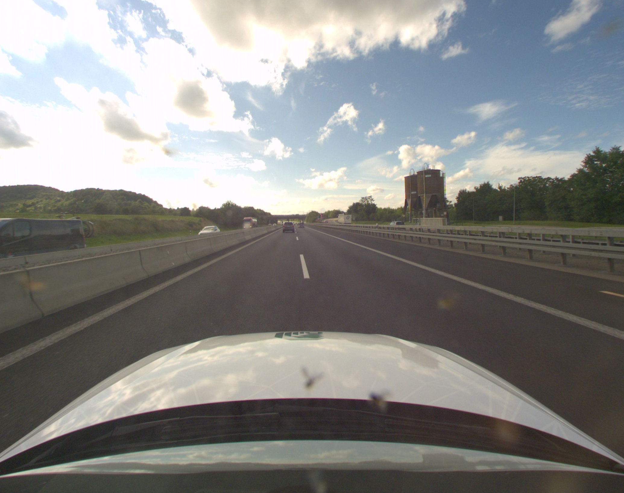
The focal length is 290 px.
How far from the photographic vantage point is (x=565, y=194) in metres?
53.4

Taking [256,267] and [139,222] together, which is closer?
[256,267]

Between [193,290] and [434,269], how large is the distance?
6.99m

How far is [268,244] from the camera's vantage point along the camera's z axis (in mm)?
20462

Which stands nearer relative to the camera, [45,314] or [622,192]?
[45,314]

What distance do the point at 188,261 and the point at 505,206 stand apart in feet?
259

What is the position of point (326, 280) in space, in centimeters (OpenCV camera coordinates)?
(34, 86, 775)

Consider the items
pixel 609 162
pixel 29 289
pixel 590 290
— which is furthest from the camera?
pixel 609 162

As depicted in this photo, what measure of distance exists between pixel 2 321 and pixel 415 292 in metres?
7.04

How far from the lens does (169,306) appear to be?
5.33 m

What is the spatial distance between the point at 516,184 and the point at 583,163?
18.7 meters

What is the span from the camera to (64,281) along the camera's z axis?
5398mm

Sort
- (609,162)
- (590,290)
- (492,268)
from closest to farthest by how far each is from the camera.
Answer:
1. (590,290)
2. (492,268)
3. (609,162)

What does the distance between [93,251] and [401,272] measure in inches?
403

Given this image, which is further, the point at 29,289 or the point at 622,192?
the point at 622,192

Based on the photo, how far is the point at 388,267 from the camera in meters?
9.89

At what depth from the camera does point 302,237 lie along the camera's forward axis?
29768 mm

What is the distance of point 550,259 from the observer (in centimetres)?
1143

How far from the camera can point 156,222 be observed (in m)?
50.1

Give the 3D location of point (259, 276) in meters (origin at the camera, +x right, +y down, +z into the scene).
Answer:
(-1.55, 0.84, 8.37)

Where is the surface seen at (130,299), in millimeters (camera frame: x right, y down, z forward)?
(-3673, 1058, 5798)

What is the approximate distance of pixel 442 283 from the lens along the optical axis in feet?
24.1

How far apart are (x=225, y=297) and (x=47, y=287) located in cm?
311
